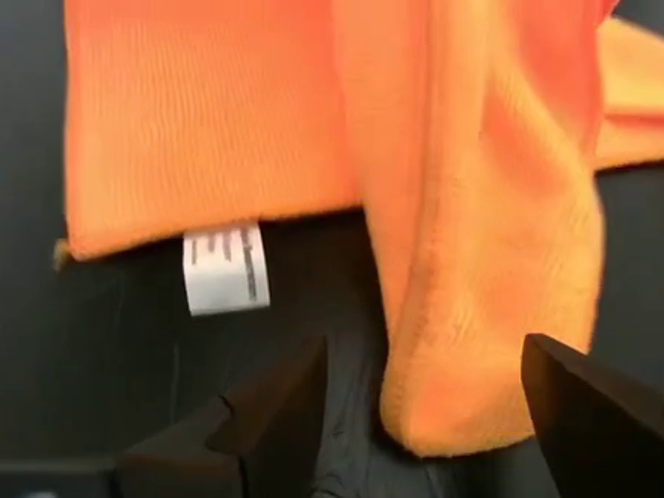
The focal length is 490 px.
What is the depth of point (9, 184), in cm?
13.7
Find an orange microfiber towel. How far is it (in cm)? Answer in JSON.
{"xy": [251, 148], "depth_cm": 15.3}
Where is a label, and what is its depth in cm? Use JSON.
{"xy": [225, 263], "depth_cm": 13.3}
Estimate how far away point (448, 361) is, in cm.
11.3
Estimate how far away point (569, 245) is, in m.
0.125
